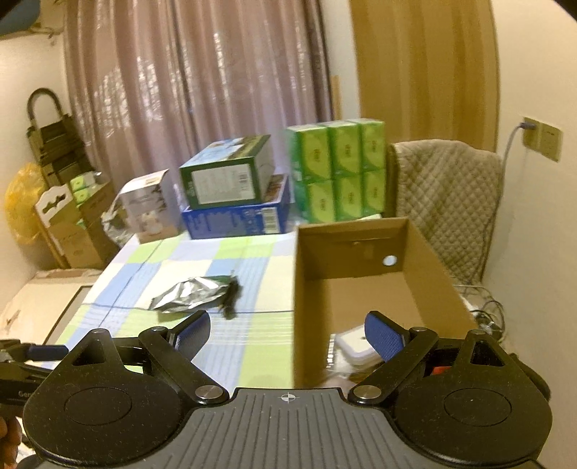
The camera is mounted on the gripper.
The image puts the open brown cardboard box at column 314, row 289 at a depth of fifty-two centimetres.
The z-distance from the camera to the spot at column 190, row 381 is six centimetres.
From the lens, the spot at column 314, row 205 is about sixty-eight centimetres away.
A straight line from the spot at column 124, row 174 to the open brown cardboard box at column 314, row 289 would be one hundred seventy-nine centimetres long.
The real-world distance between the spot at column 241, row 100 and the spot at column 331, row 65 is approximately sixty centimetres.
